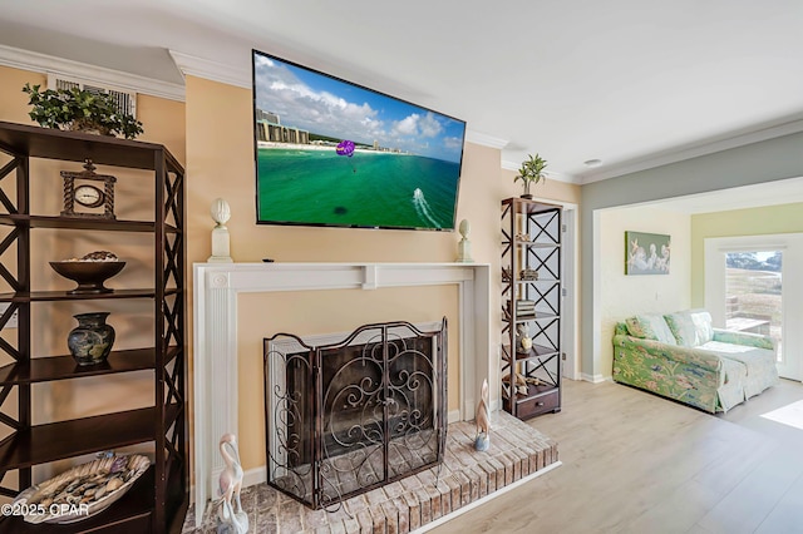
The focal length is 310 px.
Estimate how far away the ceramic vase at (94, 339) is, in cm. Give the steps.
Opposite edges: (91, 312), (91, 366)
Actual span ≈ 25.6 cm
Span in the image = 366 − 312 = 54 px
Distance from the camera = focal length × actual span / span in the image = 310 × 25.6 / 54 = 147.0 cm
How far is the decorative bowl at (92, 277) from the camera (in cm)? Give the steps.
Opposite edges: (49, 264), (125, 265)
Actual span ≈ 35.3 cm
Span in the image = √((125 − 49)² + (265 − 264)²) = 76 px
Distance from the camera = focal length × actual span / span in the image = 310 × 35.3 / 76 = 144.0 cm
